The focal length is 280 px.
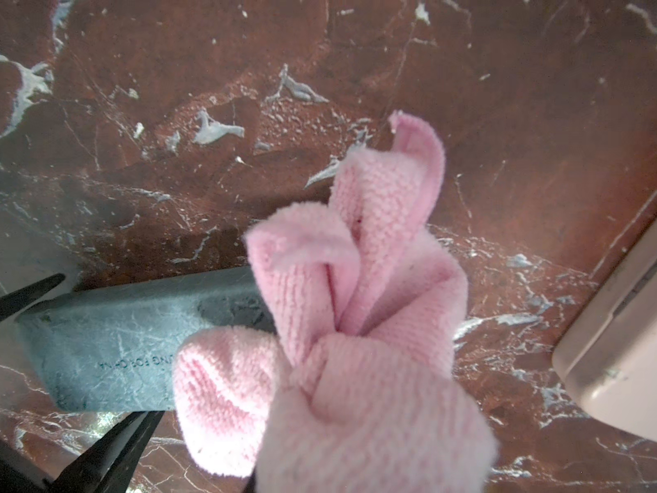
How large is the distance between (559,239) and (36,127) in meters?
0.268

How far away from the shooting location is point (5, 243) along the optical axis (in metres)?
0.162

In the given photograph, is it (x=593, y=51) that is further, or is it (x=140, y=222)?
(x=140, y=222)

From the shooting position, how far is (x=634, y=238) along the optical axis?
137 mm

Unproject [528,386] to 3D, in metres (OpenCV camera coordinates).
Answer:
(0.118, 0.077, 0.173)

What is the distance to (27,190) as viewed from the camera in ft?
0.484

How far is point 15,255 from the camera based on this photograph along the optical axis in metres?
0.164

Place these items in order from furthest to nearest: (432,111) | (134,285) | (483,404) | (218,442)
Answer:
(483,404)
(134,285)
(432,111)
(218,442)

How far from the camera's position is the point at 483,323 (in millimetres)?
159

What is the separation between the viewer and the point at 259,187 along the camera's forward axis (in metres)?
0.138

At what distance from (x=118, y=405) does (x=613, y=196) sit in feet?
0.891

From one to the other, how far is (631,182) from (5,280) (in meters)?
0.353

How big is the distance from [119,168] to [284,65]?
100 millimetres

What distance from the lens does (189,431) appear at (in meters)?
0.099

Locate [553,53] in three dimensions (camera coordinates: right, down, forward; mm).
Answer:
(87, -70, 112)

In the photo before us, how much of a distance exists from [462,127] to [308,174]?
0.071 m

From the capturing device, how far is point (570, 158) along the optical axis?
0.411 ft

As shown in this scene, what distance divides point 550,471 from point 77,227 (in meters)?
0.335

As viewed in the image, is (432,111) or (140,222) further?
(140,222)

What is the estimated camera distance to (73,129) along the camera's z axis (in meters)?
0.133

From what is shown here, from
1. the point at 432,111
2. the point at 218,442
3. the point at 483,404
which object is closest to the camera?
the point at 218,442

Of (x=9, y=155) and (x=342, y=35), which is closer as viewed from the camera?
(x=342, y=35)

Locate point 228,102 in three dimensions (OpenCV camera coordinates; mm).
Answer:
(-46, -62, 125)
